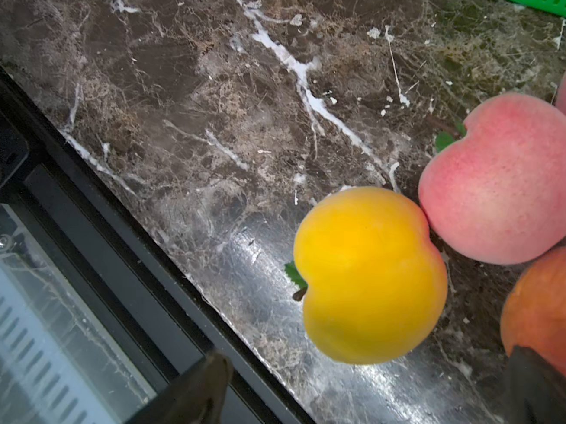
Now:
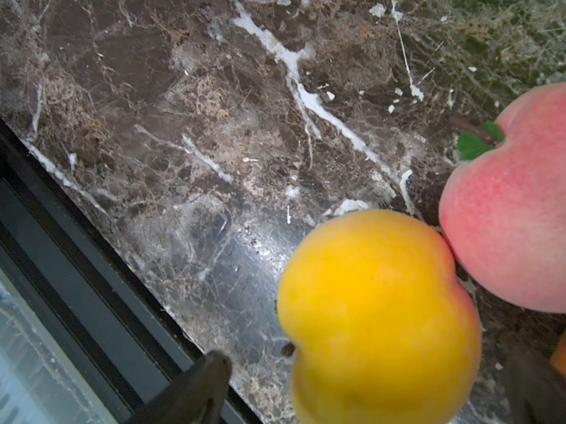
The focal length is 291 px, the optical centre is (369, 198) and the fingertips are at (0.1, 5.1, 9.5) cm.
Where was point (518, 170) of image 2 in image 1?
[471, 153]
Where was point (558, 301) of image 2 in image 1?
[500, 249]
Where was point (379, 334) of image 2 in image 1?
[371, 277]
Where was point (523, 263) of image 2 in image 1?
[474, 218]
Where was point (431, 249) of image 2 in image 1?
[412, 215]
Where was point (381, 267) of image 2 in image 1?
[374, 228]
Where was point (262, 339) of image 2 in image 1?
[270, 300]
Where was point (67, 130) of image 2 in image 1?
[102, 123]
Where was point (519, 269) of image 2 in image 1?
[472, 223]
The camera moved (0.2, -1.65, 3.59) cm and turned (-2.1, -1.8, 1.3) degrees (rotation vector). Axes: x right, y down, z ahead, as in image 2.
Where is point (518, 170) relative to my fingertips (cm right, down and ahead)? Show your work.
Same point in image 1: (471, 153)
Lens distortion: small
Without the rotation = (471, 153) rotated by (2.1, 1.8, -1.3) degrees = (481, 139)
Parallax in x = 481 - 518 = -37 px
Pixels from centre = 481 - 369 = 112 px
Depth = (focal length · move right - pixels from centre · move ahead) / parallax = (291 · 0.2 - 112 · 3.59) / (-37) = (58.2 - 402.08) / (-37) = -343.88 / (-37) = 9.3 cm
Right of the camera = (x - centre x) · depth / focal length = (518 - 369) · 9.3 / 291 = 4.8 cm
Down from the camera = (y - centre y) · depth / focal length = (170 - 198) · 9.3 / 291 = -0.9 cm
From the fingertips = (right, down, depth) - fingertips = (4.8, -0.9, 9.3) - (0.1, 5.1, 9.5) = (4.7, -6.0, -0.2) cm
Between the fingers? no
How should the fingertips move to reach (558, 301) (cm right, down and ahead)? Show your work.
Same point in image 1: (500, 249)
Lens distortion: small
Without the rotation = (500, 249) rotated by (2.1, 1.8, -1.3) degrees = (511, 236)
Parallax in y = 236 - 301 = -65 px
Pixels from centre = 236 - 198 = 38 px
Depth = (focal length · move down - pixels from centre · move ahead) / parallax = (291 · (-1.65) - 38 · 3.59) / (-65) = (-480.15 - 136.42) / (-65) = -616.57 / (-65) = 9.5 cm
Right of the camera ≈ 6.2 cm
Down from the camera ≈ 3.2 cm
From the fingertips = (right, down, depth) - fingertips = (6.2, 3.2, 9.5) - (0.1, 5.1, 9.5) = (6.1, -1.9, 0.0) cm
Between the fingers? no
